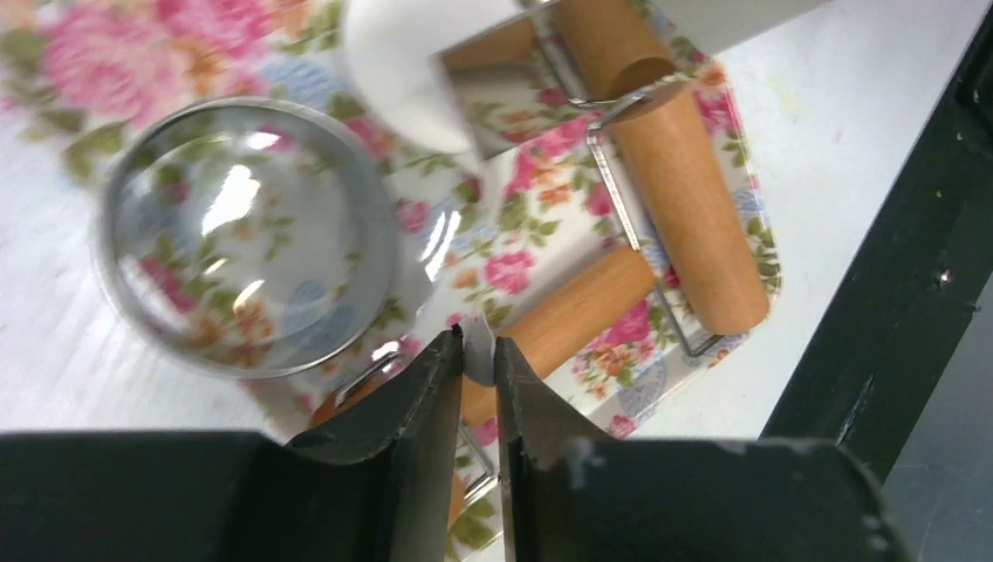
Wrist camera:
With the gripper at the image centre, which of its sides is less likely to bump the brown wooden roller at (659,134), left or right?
Left

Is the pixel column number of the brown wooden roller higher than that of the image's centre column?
Yes

